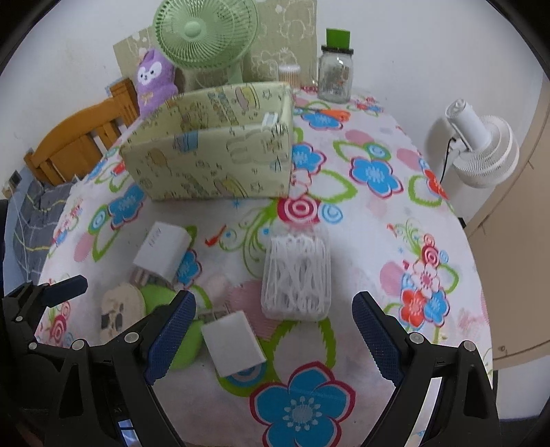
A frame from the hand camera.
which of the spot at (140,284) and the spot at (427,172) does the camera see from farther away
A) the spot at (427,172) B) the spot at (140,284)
A
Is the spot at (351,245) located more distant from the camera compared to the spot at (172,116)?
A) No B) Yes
A
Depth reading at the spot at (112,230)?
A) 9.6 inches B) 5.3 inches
A
